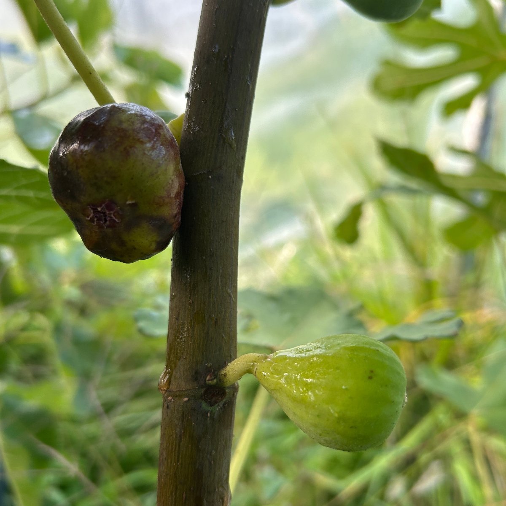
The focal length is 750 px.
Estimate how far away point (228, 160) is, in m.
0.223
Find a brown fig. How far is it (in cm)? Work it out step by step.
Pixel: (119, 181)
Opposite edges: (99, 106), (141, 258)
Apparent size = sqrt((141 - 99)^2 + (258 - 106)^2) = 158 px
Physical size ≈ 4.3 cm
Distance from the camera = focal length * physical size / apparent size = 750 * 4.3 / 158 = 20.4 cm
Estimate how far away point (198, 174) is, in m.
0.220
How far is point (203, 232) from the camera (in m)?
0.219
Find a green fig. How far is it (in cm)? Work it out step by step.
Pixel: (333, 388)
Opposite edges: (227, 366), (402, 404)
Apparent size = sqrt((402 - 227)^2 + (404 - 366)^2) = 179 px
Physical size ≈ 5.0 cm
Distance from the camera = focal length * physical size / apparent size = 750 * 5.0 / 179 = 20.9 cm
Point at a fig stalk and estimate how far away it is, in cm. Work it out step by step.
Pixel: (237, 370)
Opposite edges: (207, 384), (266, 354)
Apparent size = sqrt((266 - 207)^2 + (384 - 354)^2) = 66 px
Physical size ≈ 1.9 cm
Distance from the camera = focal length * physical size / apparent size = 750 * 1.9 / 66 = 21.6 cm
